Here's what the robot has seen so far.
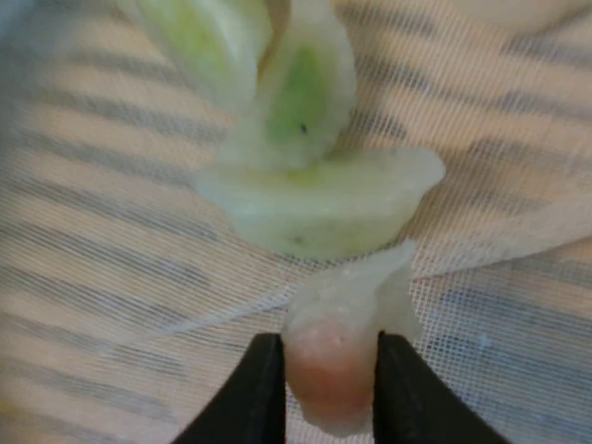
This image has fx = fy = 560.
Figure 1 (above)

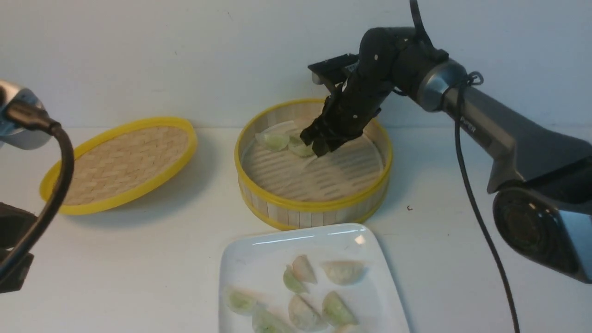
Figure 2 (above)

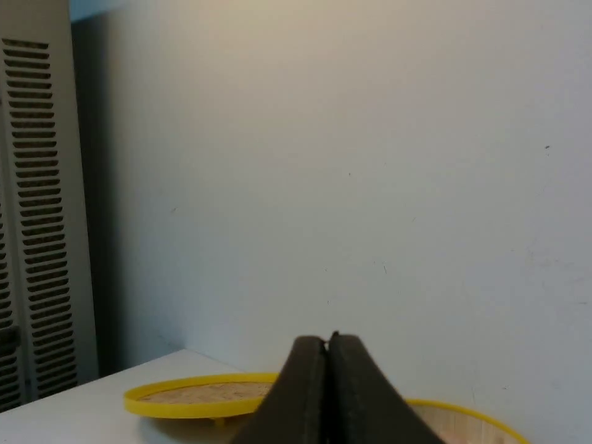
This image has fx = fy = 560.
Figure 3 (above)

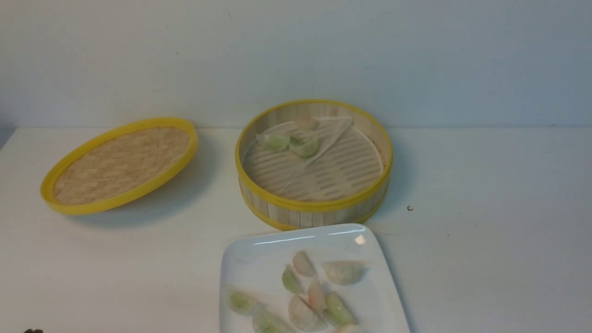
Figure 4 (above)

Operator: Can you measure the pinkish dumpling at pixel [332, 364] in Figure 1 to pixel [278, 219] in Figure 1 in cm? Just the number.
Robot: 6.3
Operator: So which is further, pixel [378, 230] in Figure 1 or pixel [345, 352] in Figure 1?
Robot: pixel [378, 230] in Figure 1
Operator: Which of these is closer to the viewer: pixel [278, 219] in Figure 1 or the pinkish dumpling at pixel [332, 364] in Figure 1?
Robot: pinkish dumpling at pixel [332, 364] in Figure 1
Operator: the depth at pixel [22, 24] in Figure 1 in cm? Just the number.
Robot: 20.3
